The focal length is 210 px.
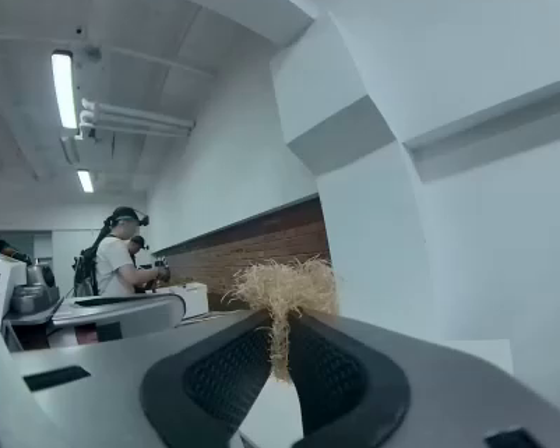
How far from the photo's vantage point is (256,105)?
1.333 metres

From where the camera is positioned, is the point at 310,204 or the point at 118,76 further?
the point at 118,76

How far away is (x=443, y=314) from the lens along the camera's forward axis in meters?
0.635

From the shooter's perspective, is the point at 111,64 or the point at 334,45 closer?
the point at 334,45

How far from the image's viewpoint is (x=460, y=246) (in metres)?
0.645

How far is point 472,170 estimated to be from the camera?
1.930 feet

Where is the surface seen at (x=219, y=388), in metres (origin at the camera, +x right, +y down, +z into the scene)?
(-0.023, 0.064, 0.070)

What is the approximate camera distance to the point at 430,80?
1.736ft

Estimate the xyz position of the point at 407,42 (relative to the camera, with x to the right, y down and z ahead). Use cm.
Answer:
(48.3, -67.4, 55.1)

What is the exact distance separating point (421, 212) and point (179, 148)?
9.752 ft

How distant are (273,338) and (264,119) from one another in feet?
4.545

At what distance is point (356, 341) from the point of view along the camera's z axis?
0.073 metres

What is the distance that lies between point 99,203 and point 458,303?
5.709 metres

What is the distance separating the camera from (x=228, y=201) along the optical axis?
1656mm

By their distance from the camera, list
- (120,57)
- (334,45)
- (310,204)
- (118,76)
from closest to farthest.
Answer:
1. (334,45)
2. (310,204)
3. (120,57)
4. (118,76)

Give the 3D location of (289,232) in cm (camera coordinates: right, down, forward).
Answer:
(6.3, 5.5, 135.7)

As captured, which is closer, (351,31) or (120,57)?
(351,31)

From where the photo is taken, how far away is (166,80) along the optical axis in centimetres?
181.9

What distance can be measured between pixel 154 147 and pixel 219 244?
7.372ft

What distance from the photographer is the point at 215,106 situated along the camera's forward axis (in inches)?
71.32

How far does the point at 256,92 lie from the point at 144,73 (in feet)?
4.803

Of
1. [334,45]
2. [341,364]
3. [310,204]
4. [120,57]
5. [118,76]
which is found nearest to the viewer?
[341,364]

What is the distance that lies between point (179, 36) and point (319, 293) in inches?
90.09
